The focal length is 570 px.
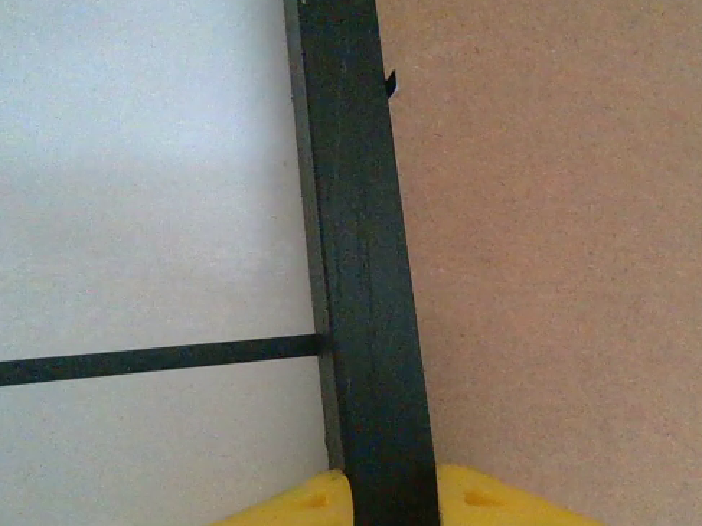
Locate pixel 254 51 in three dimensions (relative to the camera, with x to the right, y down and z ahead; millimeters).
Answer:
(-19, -43, 118)

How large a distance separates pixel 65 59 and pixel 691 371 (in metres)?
0.14

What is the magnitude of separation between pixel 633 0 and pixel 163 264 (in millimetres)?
132

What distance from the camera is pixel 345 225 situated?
0.10 meters

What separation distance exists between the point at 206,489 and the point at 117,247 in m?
0.04

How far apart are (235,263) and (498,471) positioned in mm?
64

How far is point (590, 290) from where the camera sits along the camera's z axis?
0.12m

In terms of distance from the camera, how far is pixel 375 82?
10.8 centimetres

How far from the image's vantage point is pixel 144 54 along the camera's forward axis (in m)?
0.11

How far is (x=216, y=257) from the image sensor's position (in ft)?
0.35

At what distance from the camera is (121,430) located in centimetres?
9.5

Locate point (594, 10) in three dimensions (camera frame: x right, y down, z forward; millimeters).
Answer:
(60, -63, 140)

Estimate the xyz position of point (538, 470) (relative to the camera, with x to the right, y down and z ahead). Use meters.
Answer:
(0.037, 0.041, 0.109)

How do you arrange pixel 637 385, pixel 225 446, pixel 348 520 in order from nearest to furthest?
pixel 348 520 → pixel 225 446 → pixel 637 385

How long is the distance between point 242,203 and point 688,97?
0.375ft

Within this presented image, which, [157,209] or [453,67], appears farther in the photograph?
[453,67]

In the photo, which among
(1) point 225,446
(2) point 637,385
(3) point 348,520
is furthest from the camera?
(2) point 637,385

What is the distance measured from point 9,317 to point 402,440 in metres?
0.07

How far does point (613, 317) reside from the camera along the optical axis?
0.396ft

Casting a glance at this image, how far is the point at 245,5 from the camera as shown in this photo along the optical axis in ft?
0.39

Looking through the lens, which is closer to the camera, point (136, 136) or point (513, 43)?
point (136, 136)

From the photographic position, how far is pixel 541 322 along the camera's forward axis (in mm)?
117

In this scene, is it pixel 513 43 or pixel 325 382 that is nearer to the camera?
pixel 325 382
